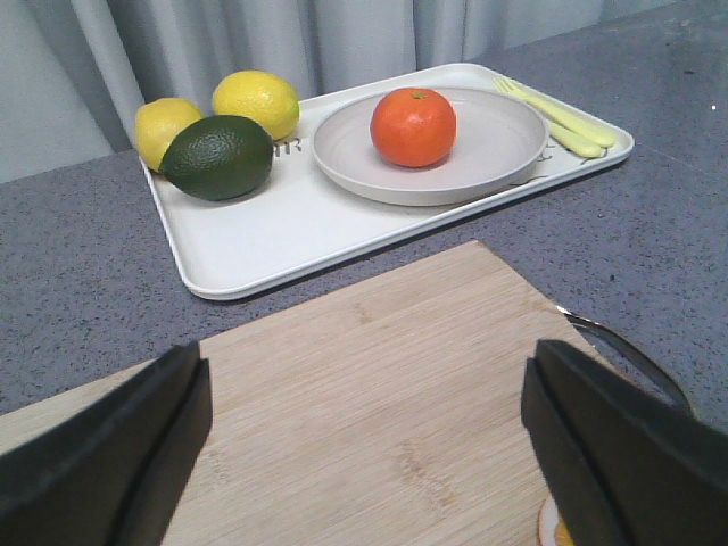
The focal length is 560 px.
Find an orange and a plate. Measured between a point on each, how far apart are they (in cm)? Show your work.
Orange: pixel (413, 127), depth ≈ 43.7 cm
Plate: pixel (502, 139), depth ≈ 50.8 cm
Gap in the image plane ≈ 8.7 cm
Depth gap = 50.8 - 43.7 = 7.1 cm
Straight-line distance = √(gap in the image plane² + depth gap²) = √(8.7² + 7.1²) = 11.2 cm
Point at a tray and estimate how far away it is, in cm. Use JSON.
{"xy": [236, 249], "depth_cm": 40.3}
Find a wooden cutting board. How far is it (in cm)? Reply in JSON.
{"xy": [367, 427], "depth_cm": 26.0}
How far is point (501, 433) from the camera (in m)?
0.251
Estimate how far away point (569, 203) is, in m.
0.423
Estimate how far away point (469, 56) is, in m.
0.706
